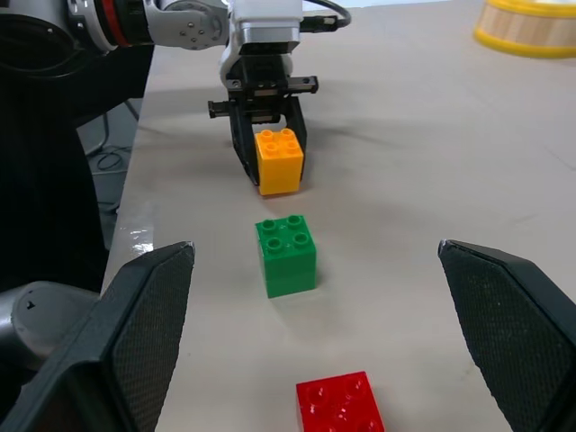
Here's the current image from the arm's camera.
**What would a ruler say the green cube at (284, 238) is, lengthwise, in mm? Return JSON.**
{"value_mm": 45}

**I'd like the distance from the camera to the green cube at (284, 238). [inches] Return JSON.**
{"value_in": 8.0}

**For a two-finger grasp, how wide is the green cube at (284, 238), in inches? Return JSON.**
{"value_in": 1.2}

